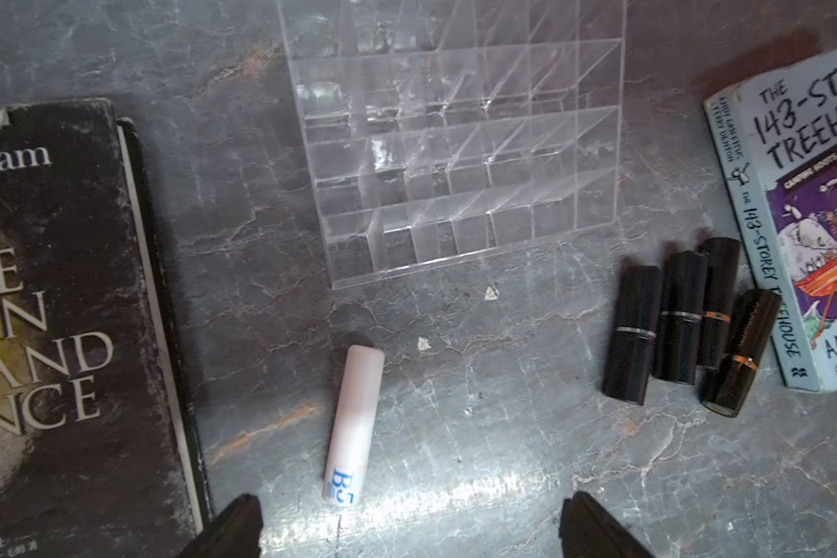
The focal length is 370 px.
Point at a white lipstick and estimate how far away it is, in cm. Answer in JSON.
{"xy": [353, 427], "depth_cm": 17.4}
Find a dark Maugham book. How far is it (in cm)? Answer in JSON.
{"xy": [3, 317], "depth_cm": 14.3}
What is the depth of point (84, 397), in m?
0.147
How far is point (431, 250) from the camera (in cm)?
20.4
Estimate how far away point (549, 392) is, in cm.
21.6
